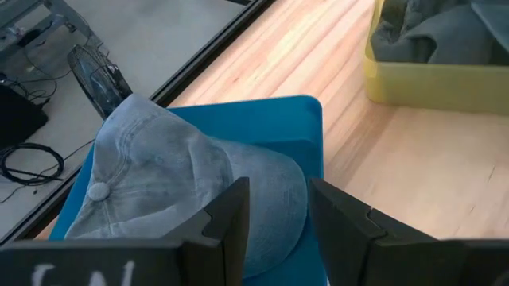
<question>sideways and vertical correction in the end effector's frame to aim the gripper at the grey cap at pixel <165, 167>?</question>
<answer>The in-plane displacement from the gripper axis to the grey cap at pixel <165, 167> amounts to 0.092 metres left and 0.040 metres down.</answer>
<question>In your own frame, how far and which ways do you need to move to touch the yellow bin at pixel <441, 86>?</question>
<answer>About 0.162 metres right, 0.026 metres up and 0.147 metres forward.</answer>
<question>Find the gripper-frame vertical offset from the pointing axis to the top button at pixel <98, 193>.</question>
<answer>The gripper's vertical error to the top button at pixel <98, 193>, expressed in its own frame, is 0.063 metres down.</answer>
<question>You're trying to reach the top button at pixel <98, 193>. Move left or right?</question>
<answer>I'm going with left.</answer>
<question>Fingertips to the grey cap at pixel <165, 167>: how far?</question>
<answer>Around 0.150 metres, I'd say.</answer>
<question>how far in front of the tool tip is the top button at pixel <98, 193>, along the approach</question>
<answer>0.104 metres ahead.</answer>
